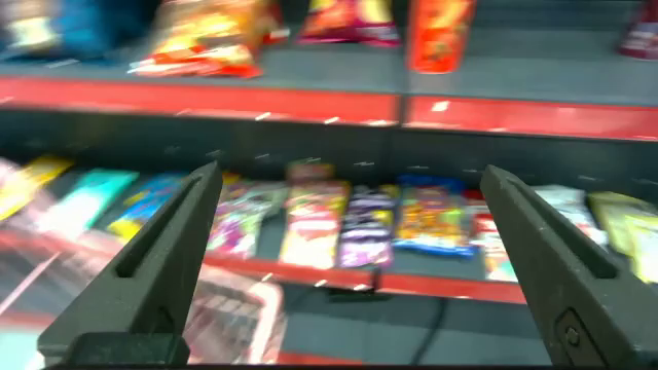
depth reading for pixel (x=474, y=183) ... 89.5 centimetres
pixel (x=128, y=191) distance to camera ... 86.5 centimetres
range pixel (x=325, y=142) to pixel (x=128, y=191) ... 53.0 centimetres
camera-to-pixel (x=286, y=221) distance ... 81.4 centimetres
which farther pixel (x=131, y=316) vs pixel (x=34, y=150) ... pixel (x=34, y=150)
